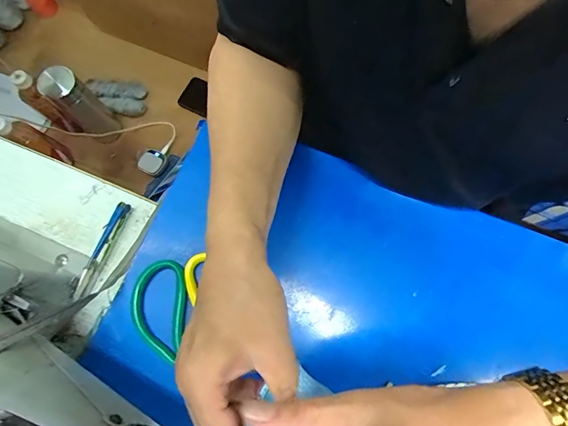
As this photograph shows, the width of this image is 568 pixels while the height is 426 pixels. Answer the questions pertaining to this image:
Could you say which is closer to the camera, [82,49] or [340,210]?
[340,210]

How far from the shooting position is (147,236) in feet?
1.281

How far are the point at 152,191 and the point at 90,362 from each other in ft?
1.818

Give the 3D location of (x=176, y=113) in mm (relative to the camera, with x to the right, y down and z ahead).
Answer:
(-272, -254, 942)

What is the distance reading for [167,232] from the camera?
15.53 inches

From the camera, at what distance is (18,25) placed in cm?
96.9

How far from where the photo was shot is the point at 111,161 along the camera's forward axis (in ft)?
2.814

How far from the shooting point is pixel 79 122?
87.3 cm

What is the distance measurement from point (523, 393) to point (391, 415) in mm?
66

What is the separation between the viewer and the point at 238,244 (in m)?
0.245

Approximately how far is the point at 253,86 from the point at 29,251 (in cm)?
29.2

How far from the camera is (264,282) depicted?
9.35 inches

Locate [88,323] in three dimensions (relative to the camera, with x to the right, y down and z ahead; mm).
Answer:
(-203, 115, 390)

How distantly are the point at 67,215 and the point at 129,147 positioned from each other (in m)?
0.494

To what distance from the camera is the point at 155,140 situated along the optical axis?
931mm

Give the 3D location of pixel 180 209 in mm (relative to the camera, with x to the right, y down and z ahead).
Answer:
(-113, -4, 403)

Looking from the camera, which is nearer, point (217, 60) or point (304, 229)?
point (217, 60)

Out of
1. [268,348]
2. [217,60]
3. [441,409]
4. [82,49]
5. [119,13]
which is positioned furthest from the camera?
[82,49]

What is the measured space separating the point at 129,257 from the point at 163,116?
0.615 m

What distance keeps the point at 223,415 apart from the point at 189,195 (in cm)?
24.2

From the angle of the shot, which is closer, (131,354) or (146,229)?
(131,354)

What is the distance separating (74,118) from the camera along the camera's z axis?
855 mm

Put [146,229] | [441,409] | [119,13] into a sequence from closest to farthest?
[441,409] → [146,229] → [119,13]
